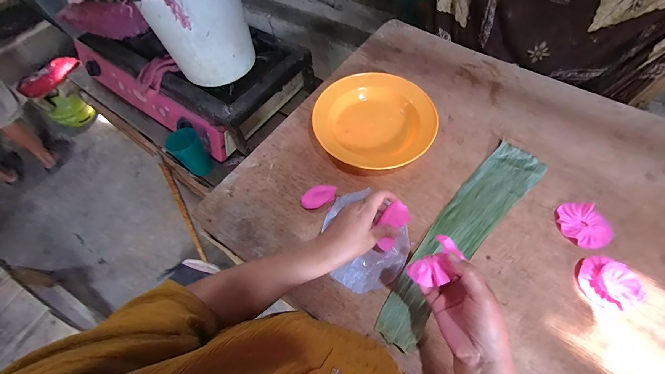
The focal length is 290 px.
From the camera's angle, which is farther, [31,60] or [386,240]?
[31,60]

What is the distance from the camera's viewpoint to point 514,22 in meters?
0.58

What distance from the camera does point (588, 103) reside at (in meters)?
0.57

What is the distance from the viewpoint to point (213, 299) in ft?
1.15

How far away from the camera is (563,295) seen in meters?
0.41

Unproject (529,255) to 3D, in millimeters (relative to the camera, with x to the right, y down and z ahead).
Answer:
(294, 102, 440)

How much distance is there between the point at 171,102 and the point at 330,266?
0.69 metres

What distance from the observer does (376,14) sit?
90.6 centimetres

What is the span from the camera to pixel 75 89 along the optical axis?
3.382 feet

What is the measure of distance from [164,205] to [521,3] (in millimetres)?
1847

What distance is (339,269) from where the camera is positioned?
438 millimetres

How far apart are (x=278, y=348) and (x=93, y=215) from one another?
1.92 m

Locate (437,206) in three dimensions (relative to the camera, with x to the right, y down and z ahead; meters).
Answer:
(0.173, 0.032, 0.481)

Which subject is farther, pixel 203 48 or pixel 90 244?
pixel 90 244

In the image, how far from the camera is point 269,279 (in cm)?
36.9

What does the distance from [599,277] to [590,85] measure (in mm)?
397

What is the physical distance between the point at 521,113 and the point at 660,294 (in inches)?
13.52

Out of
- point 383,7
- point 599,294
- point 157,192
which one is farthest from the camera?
point 157,192

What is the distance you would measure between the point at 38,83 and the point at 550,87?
238.9 cm

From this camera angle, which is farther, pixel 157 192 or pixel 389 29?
pixel 157 192

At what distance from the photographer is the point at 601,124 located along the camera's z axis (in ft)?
1.78

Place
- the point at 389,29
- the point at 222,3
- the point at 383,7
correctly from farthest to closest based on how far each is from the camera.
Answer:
the point at 383,7 → the point at 389,29 → the point at 222,3

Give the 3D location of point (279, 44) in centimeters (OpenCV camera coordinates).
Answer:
(-14.8, -39.7, 81.8)
